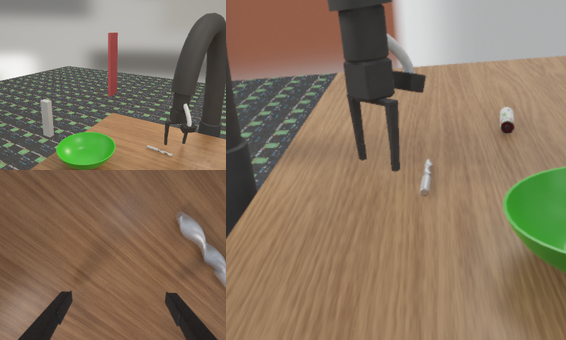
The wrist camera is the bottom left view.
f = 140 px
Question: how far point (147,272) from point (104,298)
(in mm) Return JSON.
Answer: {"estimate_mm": 39}

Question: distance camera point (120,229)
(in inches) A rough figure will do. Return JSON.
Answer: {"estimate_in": 4}

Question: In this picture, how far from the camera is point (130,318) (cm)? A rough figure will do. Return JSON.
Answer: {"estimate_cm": 12}

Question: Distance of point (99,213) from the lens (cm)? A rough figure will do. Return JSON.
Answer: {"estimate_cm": 9}

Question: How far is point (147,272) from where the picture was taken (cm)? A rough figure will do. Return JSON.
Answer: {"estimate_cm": 10}

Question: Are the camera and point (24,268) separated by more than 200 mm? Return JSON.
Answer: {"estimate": false}

